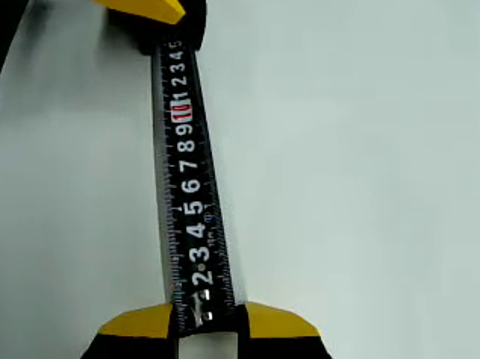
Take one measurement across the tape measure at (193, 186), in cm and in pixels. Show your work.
Actual size ≈ 2.4 cm
Edges: (159, 191), (216, 183)
Apparent size = √((216 − 159)² + (191 − 183)²) = 58 px
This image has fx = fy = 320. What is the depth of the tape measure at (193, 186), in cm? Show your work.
Distance from the camera = focal length × actual size ÷ apparent size = 320 × 2.4 ÷ 58 = 13.2 cm
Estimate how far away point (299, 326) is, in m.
0.085
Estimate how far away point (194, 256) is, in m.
0.114
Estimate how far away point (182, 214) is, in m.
0.122
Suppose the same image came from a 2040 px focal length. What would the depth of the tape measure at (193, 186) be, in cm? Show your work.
Distance from the camera = focal length × actual size ÷ apparent size = 2040 × 2.4 ÷ 58 = 84.4 cm
